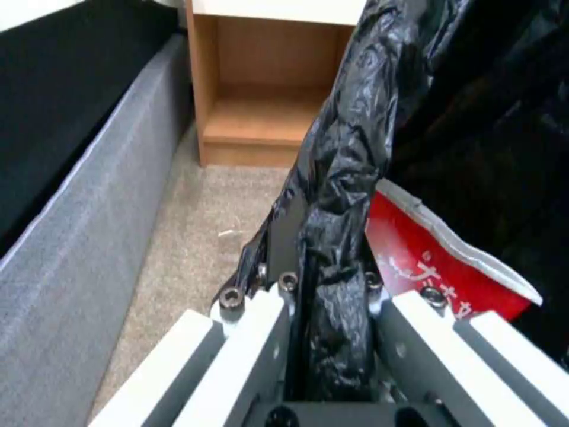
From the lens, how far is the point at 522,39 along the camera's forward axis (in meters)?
0.168

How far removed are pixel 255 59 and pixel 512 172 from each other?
0.830 m

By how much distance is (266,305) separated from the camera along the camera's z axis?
0.285ft

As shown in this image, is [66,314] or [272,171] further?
[272,171]

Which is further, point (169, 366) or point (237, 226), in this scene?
point (237, 226)

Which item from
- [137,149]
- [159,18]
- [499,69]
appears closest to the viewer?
[499,69]

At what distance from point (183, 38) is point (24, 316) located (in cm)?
72.6

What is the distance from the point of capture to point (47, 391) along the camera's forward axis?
0.288m

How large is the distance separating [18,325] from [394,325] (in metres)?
0.320

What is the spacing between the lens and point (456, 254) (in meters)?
0.223

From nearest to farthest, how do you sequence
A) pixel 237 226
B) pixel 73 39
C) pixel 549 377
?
pixel 549 377
pixel 73 39
pixel 237 226

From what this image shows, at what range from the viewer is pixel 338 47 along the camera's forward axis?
0.886m

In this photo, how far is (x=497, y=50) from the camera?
0.174 meters

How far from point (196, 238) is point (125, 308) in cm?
16.5

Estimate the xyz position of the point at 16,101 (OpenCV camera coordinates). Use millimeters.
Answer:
(-271, -84, 292)

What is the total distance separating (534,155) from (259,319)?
0.215 meters

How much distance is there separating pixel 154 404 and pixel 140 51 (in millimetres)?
669

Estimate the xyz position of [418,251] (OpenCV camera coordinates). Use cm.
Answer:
(11.2, 2.4, 23.7)

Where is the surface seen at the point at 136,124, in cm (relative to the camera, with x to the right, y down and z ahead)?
(-25.0, -11.3, 49.4)

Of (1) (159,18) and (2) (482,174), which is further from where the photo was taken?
(1) (159,18)

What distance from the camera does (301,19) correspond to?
0.591m

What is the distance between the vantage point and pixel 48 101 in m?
0.338

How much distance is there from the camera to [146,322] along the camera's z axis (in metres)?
0.456
